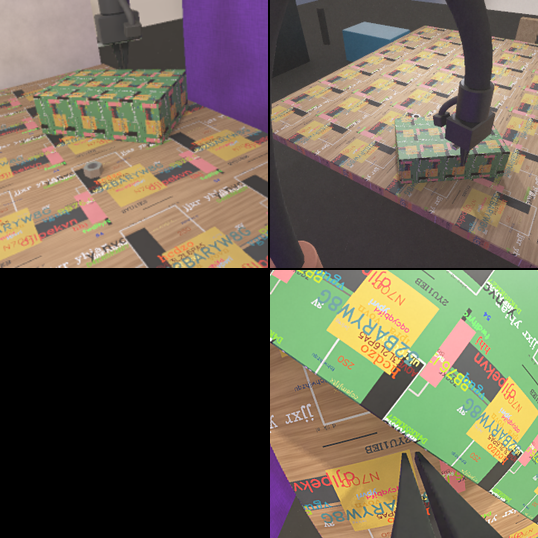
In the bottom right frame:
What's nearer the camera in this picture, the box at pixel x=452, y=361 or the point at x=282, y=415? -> the box at pixel x=452, y=361
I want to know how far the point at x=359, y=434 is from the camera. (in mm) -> 165 mm
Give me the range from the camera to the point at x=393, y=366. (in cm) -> 7 cm
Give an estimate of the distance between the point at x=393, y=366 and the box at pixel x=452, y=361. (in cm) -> 2 cm
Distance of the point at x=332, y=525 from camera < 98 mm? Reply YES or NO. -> NO
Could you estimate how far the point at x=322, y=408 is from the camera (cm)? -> 16 cm
